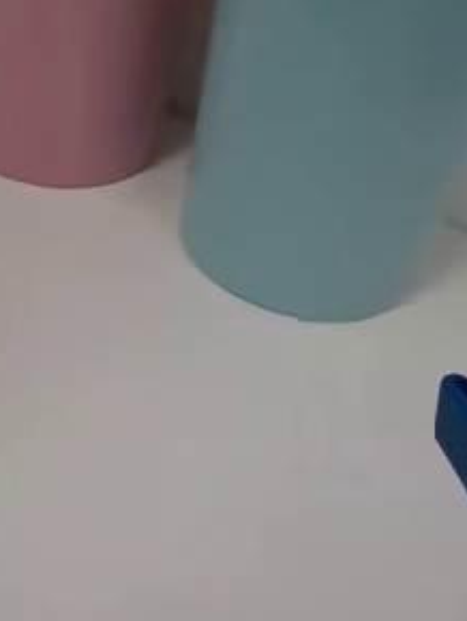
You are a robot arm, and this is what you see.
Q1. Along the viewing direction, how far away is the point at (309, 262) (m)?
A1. About 0.469 metres from the camera.

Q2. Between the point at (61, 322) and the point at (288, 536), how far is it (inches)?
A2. approx 6.2 inches

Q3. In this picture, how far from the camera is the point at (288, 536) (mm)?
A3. Depth: 386 millimetres.

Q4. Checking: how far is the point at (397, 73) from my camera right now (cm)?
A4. Close to 39.4 centimetres.

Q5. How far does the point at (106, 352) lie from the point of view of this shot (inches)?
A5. 17.4 inches or so.

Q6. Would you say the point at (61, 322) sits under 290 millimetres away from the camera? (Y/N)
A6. N

